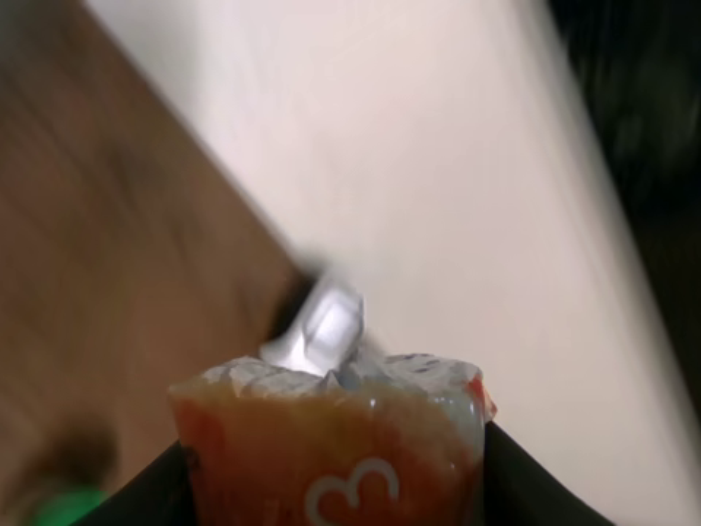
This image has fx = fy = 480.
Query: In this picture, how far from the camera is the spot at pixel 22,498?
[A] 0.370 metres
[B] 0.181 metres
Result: [A]
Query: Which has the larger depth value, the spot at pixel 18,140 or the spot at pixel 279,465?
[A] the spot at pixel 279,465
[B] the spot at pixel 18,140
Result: [B]
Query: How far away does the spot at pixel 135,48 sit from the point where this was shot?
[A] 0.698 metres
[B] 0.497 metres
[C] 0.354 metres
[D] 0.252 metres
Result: [B]
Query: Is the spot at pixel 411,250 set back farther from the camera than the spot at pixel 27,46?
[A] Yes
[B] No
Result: [A]
